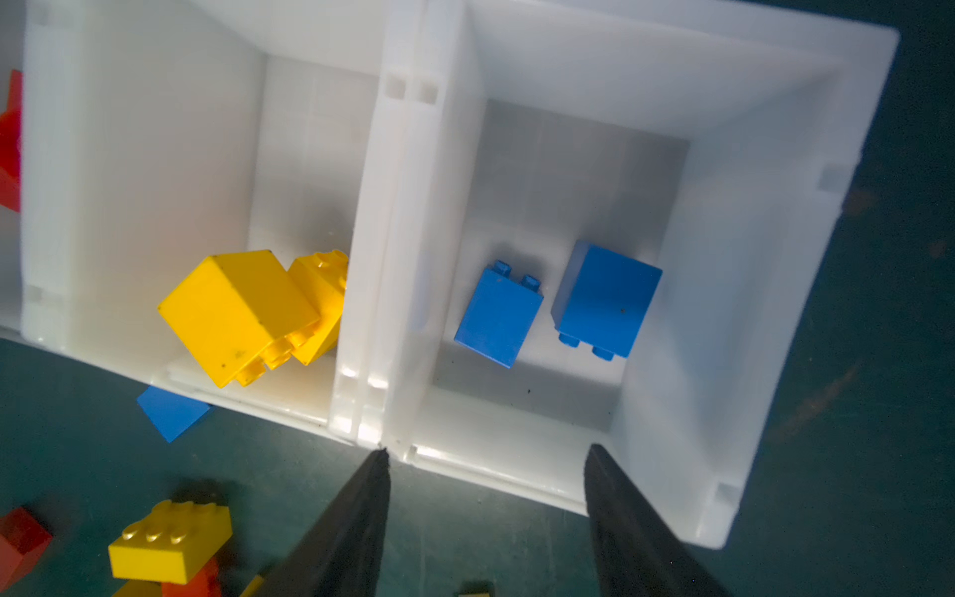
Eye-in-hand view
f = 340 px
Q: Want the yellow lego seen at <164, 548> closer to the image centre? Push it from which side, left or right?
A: left
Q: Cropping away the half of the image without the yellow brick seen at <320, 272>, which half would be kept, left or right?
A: left
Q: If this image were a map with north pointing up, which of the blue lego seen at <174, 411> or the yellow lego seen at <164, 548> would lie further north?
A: the blue lego
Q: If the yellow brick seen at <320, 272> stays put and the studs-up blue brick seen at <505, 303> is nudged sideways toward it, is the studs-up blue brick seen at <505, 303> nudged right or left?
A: left
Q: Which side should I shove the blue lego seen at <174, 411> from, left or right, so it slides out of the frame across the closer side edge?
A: right
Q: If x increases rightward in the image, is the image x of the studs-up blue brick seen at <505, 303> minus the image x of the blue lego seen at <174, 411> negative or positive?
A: positive
